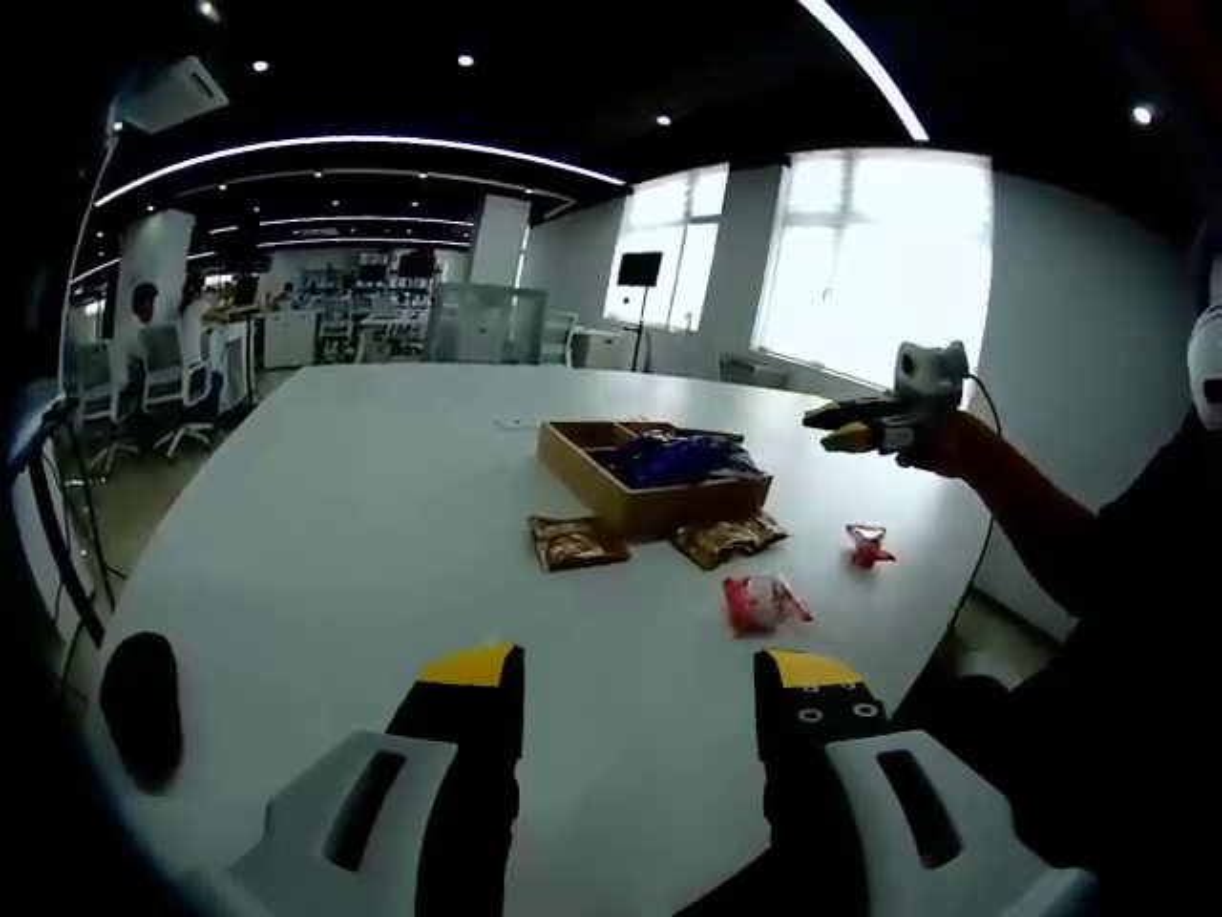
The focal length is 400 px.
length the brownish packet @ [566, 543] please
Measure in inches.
2.9 in.
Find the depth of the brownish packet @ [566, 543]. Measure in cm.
31.0 cm.
